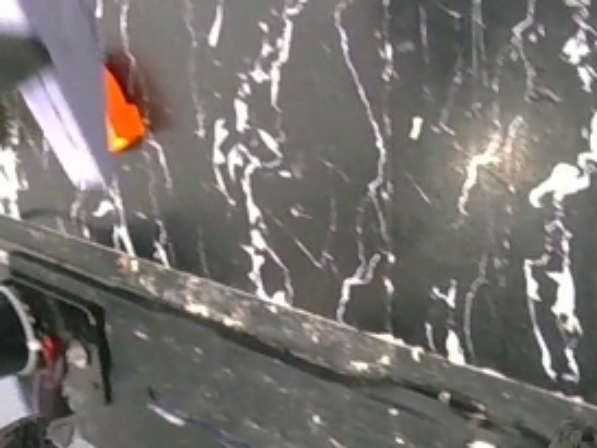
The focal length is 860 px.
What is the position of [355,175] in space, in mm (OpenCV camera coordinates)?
(23, -19, 350)

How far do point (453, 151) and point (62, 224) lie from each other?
0.308 m

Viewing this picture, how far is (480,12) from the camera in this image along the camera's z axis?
0.291m

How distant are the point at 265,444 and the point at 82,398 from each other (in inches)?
7.35

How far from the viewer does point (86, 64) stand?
0.254 metres

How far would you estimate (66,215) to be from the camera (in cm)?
53.7

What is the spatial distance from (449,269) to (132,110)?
0.202m

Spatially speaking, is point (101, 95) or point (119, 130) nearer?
point (101, 95)

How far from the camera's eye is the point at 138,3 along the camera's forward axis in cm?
42.7

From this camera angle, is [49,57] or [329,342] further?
[329,342]

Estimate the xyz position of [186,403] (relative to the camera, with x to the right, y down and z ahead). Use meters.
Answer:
(-0.065, 0.104, 0.491)

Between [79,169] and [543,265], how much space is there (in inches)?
6.18

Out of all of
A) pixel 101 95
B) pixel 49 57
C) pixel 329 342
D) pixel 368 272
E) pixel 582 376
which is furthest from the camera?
pixel 329 342

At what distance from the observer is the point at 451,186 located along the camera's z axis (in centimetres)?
31.6

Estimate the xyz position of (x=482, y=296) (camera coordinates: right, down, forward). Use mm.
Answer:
(68, 27, 317)

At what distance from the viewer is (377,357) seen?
372 mm

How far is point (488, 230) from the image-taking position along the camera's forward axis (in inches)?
12.12

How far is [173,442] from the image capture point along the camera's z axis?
20.01 inches

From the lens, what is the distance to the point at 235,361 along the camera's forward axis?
1.478 feet

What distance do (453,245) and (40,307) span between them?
35.3 centimetres

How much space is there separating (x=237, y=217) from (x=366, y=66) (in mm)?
112

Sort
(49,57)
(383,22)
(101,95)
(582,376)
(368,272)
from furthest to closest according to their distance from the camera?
(368,272)
(383,22)
(582,376)
(101,95)
(49,57)

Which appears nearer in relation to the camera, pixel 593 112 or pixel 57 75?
pixel 57 75
